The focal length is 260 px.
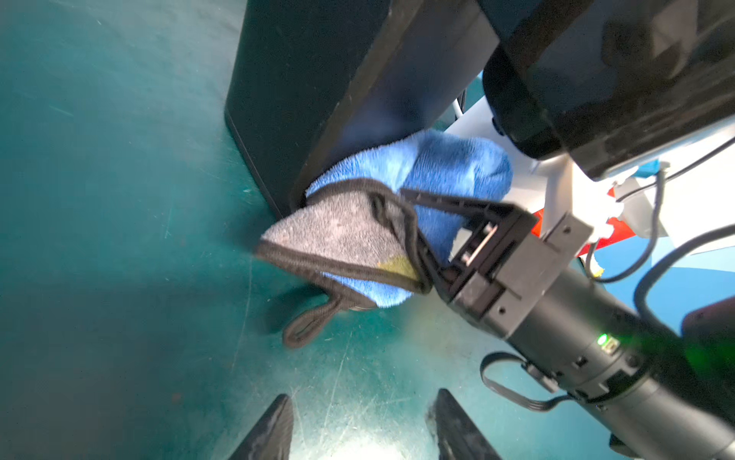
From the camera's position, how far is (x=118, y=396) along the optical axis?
0.374ft

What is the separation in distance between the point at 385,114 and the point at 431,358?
7.14 inches

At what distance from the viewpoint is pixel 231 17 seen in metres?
0.22

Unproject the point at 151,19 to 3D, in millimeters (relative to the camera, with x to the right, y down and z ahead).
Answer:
(-151, -144, 183)

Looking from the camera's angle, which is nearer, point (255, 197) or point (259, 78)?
point (259, 78)

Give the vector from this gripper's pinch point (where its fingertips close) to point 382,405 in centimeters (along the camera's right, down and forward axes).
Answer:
(1.3, 6.0, 8.4)

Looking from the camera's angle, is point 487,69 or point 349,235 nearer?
point 487,69

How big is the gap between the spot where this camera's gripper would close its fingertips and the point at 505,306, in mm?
76

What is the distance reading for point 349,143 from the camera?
14.5 cm

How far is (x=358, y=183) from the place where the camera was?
0.16 meters

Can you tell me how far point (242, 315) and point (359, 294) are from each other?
0.07 meters

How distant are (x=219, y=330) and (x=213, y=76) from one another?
0.569ft

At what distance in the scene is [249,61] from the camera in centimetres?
14.5

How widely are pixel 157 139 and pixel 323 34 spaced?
0.12m

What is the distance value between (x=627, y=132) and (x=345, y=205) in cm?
12.6

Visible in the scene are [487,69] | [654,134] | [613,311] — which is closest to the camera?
[654,134]

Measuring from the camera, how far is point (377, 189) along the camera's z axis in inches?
6.48

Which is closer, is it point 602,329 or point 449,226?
point 602,329

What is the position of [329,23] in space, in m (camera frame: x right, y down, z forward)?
(-0.014, -0.080, 0.103)

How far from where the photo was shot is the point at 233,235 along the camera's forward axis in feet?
0.54

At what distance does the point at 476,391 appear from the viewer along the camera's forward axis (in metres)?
0.23

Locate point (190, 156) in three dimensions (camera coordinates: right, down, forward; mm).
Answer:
(-112, -48, 166)

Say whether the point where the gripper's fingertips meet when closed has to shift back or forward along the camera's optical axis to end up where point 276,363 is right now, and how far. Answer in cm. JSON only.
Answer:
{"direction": "forward", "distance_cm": 5.7}

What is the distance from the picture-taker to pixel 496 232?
14.5 centimetres

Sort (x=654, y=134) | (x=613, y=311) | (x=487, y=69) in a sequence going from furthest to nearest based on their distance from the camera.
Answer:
(x=613, y=311) → (x=487, y=69) → (x=654, y=134)

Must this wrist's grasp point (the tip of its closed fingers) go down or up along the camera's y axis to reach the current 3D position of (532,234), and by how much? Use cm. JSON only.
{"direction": "up", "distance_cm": 5.1}

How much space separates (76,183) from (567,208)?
10.27 inches
